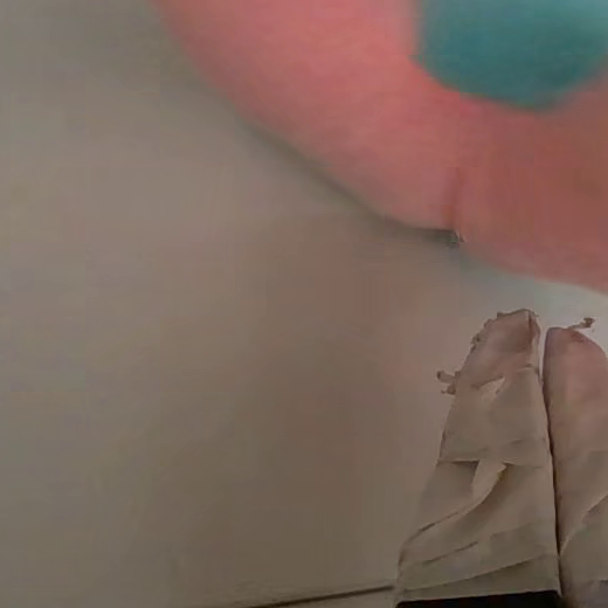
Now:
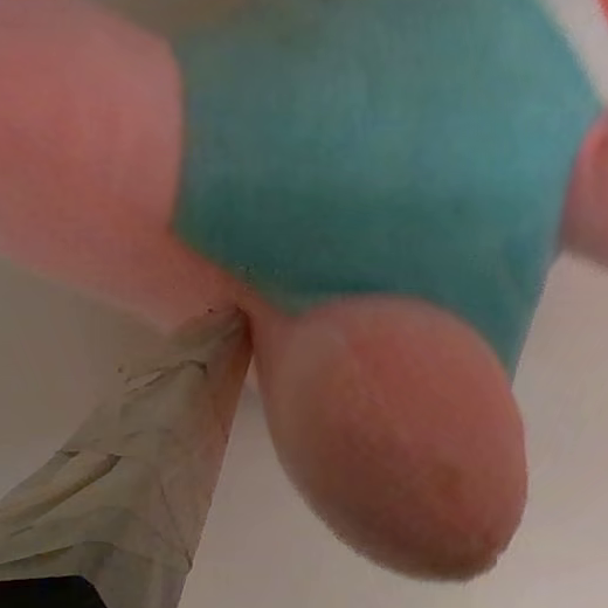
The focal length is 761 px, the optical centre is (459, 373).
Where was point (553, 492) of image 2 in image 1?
out of view
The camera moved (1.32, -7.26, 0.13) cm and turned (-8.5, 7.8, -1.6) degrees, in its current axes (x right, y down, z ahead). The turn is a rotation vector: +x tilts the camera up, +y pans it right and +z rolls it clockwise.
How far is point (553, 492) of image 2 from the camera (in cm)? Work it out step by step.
Same point in image 1: out of view, so can't triangulate
Depth ~ 23.6 cm
